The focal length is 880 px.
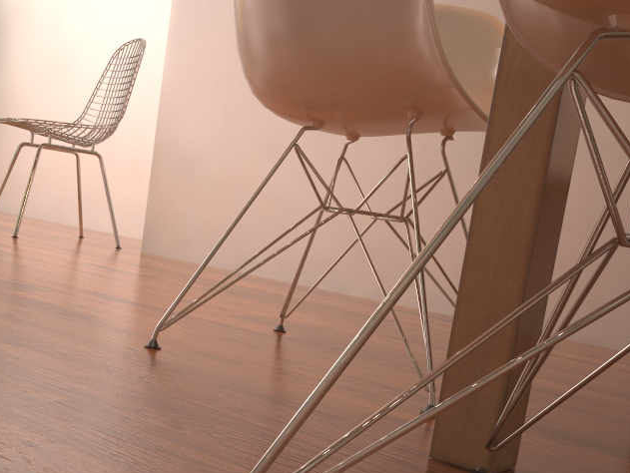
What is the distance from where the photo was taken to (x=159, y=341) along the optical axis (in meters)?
1.52

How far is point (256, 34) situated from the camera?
1.43 metres

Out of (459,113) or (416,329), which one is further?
(416,329)

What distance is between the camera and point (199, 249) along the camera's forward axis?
351 cm

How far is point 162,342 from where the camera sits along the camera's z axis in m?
1.51

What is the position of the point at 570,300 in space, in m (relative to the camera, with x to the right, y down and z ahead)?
(0.76, 0.19, 2.67)

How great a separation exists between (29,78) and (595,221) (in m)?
3.77

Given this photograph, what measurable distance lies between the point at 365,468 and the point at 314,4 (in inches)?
28.5

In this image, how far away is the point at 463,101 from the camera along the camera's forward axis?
129 cm

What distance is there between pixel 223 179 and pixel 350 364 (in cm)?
198

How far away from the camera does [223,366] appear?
4.50 ft

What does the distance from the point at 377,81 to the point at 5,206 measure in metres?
4.49

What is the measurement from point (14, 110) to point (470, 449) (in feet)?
16.2

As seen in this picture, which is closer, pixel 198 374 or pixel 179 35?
pixel 198 374

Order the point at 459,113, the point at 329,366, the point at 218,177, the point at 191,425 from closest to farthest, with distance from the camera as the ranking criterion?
1. the point at 191,425
2. the point at 459,113
3. the point at 329,366
4. the point at 218,177

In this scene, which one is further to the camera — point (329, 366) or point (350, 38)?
point (329, 366)

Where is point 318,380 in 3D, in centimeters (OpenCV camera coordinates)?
(1, 23, 138)

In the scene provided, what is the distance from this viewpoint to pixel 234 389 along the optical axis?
121 centimetres

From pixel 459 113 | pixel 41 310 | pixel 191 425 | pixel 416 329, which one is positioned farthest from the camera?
pixel 416 329

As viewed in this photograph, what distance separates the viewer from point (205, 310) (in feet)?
6.71

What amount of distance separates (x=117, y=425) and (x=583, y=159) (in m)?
2.06

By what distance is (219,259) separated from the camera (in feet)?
11.3

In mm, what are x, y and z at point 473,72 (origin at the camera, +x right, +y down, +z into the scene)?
(302, -310, 1753)
